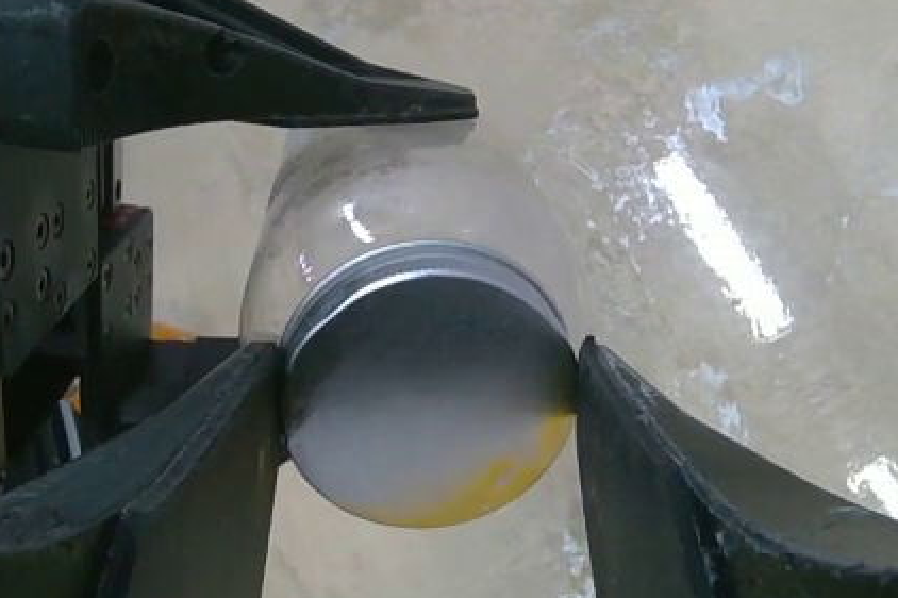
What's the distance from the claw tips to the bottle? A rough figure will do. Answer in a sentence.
Distance is 2 cm.

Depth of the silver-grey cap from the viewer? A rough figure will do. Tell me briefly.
About 14 cm.

